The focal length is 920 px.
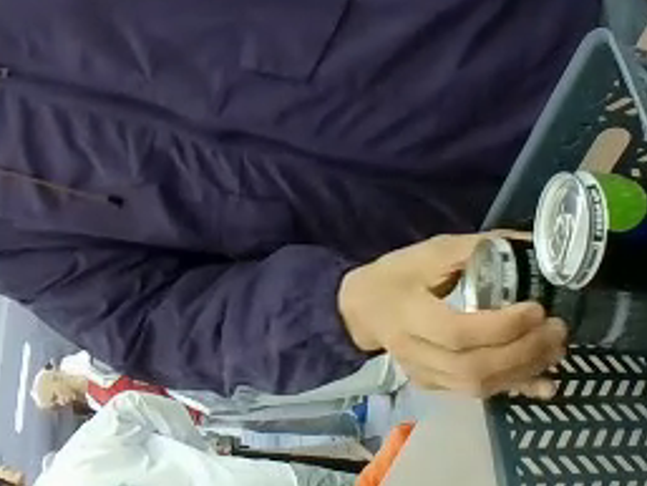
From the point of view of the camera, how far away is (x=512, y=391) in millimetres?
519

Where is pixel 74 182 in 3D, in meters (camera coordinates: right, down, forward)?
(-0.188, -0.049, 0.681)

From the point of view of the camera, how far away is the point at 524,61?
69.7 centimetres

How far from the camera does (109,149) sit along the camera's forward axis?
0.674 meters

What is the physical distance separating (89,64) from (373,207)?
24.4 centimetres

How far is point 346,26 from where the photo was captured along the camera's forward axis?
66.7 cm

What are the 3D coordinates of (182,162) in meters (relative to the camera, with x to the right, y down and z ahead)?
(-0.105, -0.062, 0.681)

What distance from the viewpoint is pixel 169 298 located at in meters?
0.728

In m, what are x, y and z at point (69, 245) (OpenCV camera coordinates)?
(-0.203, -0.002, 0.720)

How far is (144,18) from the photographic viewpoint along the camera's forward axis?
65.6 cm

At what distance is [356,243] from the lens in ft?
2.380

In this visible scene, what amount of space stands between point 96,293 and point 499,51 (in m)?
0.370

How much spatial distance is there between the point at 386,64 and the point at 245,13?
0.358 feet

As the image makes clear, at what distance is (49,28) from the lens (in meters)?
0.651

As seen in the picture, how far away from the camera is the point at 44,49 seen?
0.655 m
